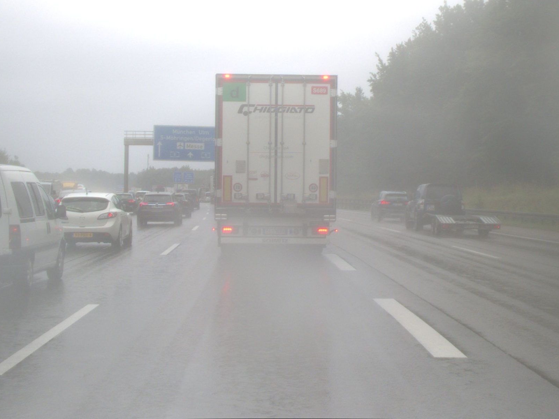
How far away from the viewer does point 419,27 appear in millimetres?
25002

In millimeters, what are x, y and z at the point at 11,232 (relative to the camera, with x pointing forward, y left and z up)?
(16331, 3654, -306)

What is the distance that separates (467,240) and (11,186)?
25.3m

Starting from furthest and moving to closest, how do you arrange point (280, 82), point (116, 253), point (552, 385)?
point (116, 253) → point (280, 82) → point (552, 385)

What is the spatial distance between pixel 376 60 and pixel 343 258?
4.19 metres

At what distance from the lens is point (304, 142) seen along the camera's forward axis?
25.3 m

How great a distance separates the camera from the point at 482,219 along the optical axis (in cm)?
3993

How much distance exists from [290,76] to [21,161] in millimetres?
9811

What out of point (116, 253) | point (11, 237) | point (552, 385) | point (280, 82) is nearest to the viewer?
point (552, 385)

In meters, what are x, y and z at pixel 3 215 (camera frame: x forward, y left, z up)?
(16.43, 3.79, -0.08)

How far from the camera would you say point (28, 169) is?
16519 mm

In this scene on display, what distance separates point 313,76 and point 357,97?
1.02m

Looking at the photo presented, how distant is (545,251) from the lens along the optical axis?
129 feet

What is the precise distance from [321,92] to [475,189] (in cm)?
1557

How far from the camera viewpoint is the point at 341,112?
25319mm

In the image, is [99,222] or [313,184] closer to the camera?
[313,184]

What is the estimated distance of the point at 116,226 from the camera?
29709 millimetres

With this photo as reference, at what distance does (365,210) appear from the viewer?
25.2 metres

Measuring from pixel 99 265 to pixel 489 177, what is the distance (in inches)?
603

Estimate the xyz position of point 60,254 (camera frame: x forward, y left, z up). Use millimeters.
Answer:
(16408, 3003, -610)

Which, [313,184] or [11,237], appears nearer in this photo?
[11,237]

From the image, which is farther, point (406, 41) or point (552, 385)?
point (406, 41)

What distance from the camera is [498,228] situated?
39.7m
